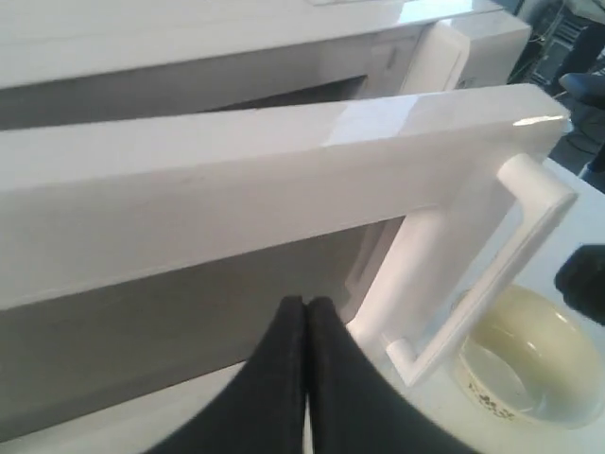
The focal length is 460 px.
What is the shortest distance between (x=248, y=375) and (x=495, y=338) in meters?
0.389

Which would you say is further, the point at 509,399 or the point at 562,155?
the point at 562,155

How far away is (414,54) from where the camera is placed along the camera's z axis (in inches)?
10.54

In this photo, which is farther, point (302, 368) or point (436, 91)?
point (436, 91)

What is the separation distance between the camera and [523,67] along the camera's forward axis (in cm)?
203.3

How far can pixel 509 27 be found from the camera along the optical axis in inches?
11.35

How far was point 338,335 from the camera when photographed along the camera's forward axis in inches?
3.75

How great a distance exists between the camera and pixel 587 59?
6.012 ft

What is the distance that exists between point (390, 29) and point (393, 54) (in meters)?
0.014

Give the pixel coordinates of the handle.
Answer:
(510, 256)

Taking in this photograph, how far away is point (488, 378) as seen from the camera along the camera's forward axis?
39.1 cm

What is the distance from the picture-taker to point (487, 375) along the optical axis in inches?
15.52

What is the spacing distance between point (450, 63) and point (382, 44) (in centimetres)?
4.7

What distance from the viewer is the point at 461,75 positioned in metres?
0.271

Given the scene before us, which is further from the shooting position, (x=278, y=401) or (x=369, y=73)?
(x=369, y=73)

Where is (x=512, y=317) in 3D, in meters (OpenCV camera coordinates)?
(0.185, 0.097, 0.410)

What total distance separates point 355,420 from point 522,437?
371 millimetres

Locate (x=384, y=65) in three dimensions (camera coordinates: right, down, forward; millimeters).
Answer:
(46, -76, 254)
